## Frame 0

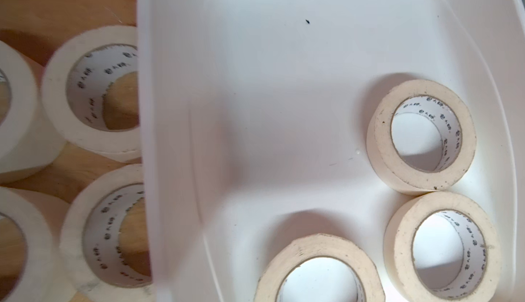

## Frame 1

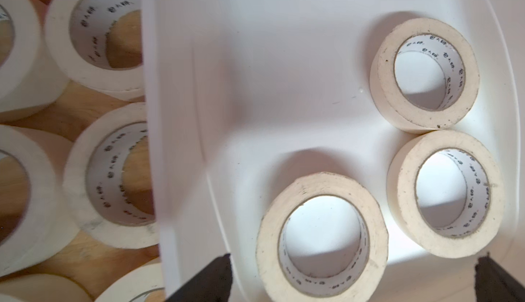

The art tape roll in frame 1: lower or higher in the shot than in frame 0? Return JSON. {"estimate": "higher"}
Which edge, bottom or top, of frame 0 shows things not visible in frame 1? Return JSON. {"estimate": "top"}
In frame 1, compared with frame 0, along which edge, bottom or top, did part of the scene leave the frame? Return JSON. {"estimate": "top"}
